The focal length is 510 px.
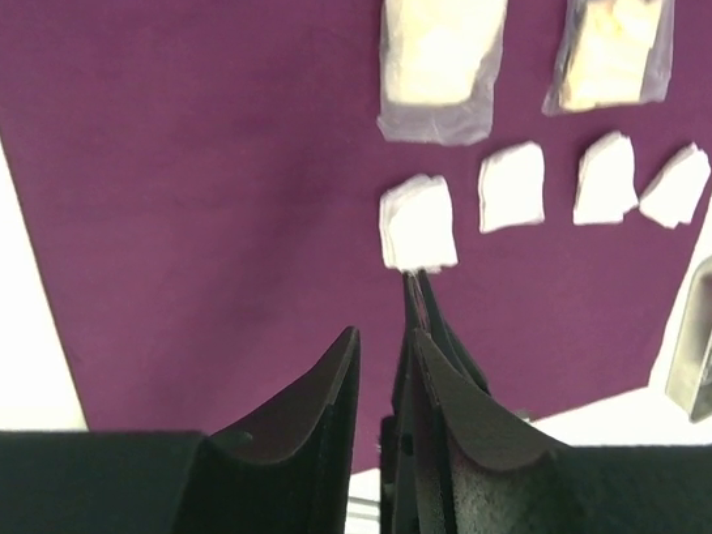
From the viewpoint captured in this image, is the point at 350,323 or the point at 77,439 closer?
the point at 77,439

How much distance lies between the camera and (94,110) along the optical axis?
0.302 m

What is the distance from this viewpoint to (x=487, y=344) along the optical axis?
50.0 centimetres

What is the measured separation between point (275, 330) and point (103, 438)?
0.382 m

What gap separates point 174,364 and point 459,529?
1.223ft

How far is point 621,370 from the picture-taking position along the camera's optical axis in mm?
598

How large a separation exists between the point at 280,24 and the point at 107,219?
0.536ft

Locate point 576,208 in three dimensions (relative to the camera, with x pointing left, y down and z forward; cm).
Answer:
(-20.2, -5.4, 45.3)

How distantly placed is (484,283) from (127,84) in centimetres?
32.2

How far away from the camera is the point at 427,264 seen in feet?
1.346

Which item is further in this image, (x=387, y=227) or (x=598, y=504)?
(x=387, y=227)

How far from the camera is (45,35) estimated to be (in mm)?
279

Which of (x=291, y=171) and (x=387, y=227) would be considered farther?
(x=387, y=227)

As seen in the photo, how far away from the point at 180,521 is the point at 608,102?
1.462 feet

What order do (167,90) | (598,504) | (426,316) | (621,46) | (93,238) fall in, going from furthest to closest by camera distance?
(621,46) > (93,238) > (167,90) > (426,316) > (598,504)

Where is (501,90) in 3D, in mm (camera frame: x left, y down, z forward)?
(-110, -134, 379)

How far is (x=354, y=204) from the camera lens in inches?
15.09

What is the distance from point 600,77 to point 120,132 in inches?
13.46

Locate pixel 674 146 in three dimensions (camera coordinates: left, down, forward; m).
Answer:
(-0.303, -0.114, 0.462)

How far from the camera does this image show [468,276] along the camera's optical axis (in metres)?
0.453

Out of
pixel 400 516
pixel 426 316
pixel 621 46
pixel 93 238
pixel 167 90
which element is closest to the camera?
pixel 400 516

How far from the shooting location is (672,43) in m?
0.381

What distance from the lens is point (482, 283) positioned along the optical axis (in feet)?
1.517
